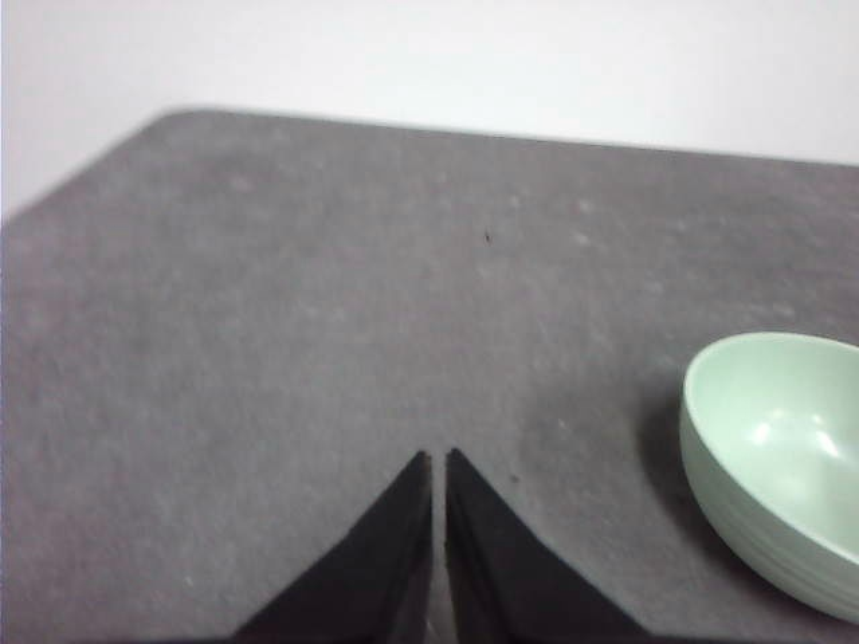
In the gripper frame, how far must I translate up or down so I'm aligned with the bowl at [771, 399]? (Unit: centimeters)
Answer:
down: 6.5 centimeters
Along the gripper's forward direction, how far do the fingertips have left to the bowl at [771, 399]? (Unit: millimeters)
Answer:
156 millimeters
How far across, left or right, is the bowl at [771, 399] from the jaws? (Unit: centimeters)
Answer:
right: 15.7 centimeters
